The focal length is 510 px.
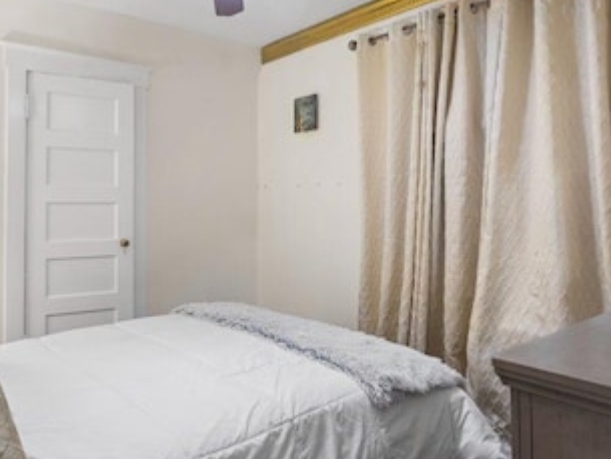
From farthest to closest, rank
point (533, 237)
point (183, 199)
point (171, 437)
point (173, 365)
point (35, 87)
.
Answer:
1. point (183, 199)
2. point (35, 87)
3. point (533, 237)
4. point (173, 365)
5. point (171, 437)

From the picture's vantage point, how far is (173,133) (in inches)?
142

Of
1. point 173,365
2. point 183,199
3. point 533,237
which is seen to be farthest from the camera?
point 183,199

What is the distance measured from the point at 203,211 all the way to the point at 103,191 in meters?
0.78

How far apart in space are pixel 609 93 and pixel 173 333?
2.17 meters

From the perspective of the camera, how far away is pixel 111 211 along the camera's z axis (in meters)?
3.31

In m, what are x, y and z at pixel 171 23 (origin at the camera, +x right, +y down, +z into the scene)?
(-0.96, -1.45, 3.49)

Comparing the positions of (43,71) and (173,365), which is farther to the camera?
(43,71)

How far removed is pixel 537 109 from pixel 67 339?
240cm

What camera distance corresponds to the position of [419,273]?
114 inches

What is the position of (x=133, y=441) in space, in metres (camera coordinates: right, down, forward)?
(-0.45, 0.55, 1.31)

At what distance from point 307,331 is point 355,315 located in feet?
3.98

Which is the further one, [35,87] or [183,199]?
[183,199]

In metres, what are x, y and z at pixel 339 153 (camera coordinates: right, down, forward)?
(0.21, -0.52, 3.52)

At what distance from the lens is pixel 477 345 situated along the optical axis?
2.63 metres

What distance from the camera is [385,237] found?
311 cm

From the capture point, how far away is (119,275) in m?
3.33

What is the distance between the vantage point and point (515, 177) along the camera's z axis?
2.58 metres

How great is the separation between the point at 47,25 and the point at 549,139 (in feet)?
9.42

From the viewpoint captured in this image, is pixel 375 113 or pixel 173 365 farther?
pixel 375 113

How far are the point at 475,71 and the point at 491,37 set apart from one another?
0.58 feet

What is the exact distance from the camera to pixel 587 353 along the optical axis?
882mm

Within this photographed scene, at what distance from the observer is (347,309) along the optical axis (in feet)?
11.5
